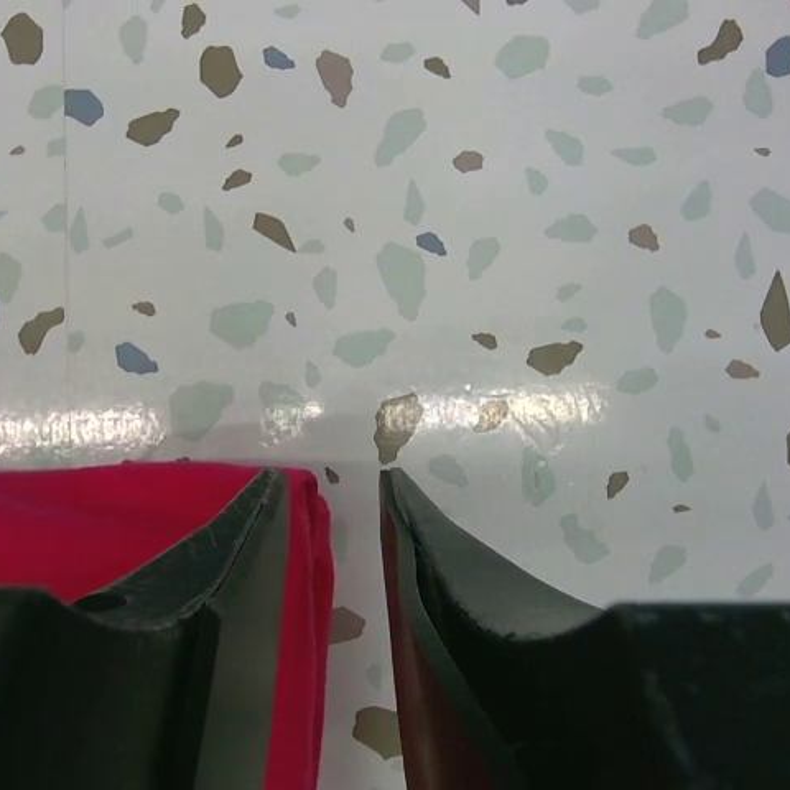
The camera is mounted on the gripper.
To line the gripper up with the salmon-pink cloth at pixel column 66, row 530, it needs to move 0.08 metres to the left.
